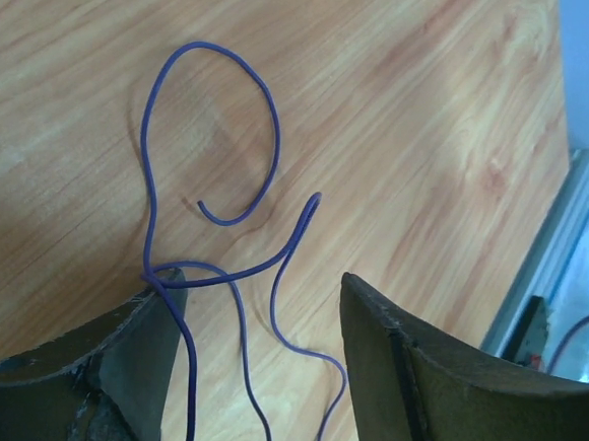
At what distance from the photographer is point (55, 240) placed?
120 mm

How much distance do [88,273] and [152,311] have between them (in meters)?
0.036

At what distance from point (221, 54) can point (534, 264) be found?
1.323 ft

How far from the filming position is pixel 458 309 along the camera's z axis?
330mm

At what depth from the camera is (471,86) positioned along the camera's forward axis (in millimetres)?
291

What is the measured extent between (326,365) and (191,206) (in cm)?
11.8

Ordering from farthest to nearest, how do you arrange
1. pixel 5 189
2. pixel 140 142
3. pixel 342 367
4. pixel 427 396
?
pixel 342 367 → pixel 140 142 → pixel 5 189 → pixel 427 396

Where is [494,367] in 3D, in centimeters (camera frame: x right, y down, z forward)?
(3.5, 2.6, 7.8)

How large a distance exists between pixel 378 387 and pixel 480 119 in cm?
25.8

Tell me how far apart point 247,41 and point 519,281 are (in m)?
0.373

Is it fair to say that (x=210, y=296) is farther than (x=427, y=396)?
Yes

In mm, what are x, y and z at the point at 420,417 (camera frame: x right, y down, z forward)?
(21, 33, 75)

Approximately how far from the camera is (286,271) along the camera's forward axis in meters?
0.191

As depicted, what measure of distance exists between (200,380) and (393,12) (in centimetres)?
19.2

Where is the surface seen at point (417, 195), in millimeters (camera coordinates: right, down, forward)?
(71, -15, 261)

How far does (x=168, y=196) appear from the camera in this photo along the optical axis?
14.4 centimetres

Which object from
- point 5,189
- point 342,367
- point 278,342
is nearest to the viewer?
point 5,189

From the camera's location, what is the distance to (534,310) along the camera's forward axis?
0.434 metres

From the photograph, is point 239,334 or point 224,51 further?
point 239,334

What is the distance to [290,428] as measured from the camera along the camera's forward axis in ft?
0.682

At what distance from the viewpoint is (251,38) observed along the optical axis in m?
0.160

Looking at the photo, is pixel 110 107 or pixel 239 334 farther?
pixel 239 334

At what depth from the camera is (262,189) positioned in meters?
0.173
